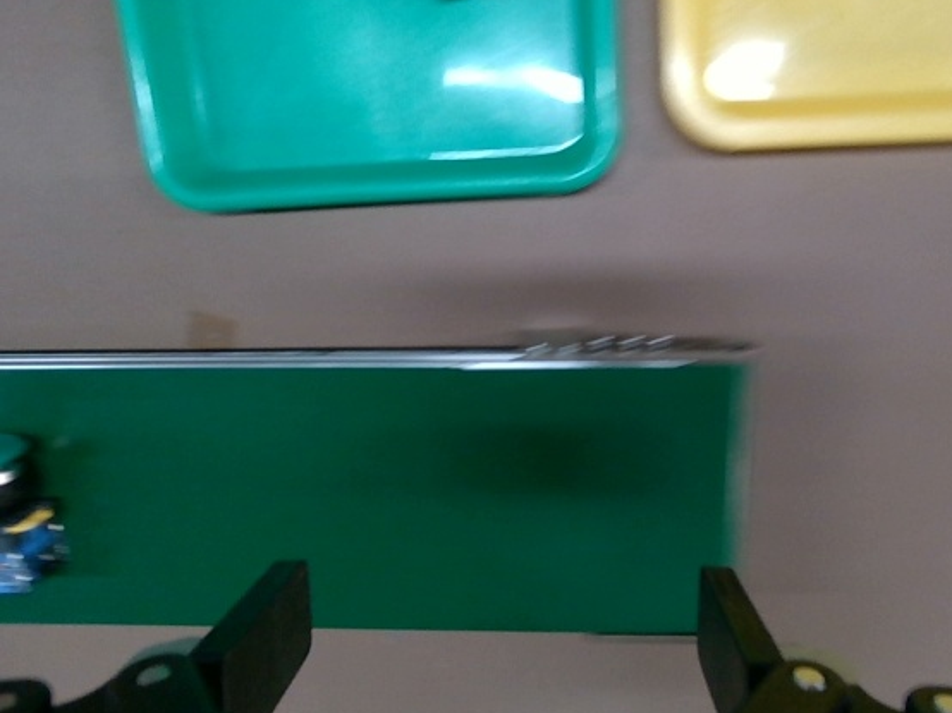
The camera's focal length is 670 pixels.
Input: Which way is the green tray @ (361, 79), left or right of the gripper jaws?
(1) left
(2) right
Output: 1
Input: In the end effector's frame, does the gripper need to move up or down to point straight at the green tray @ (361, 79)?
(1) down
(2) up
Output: 2
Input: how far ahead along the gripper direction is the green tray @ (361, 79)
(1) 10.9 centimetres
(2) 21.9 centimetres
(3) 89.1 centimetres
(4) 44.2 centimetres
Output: 2
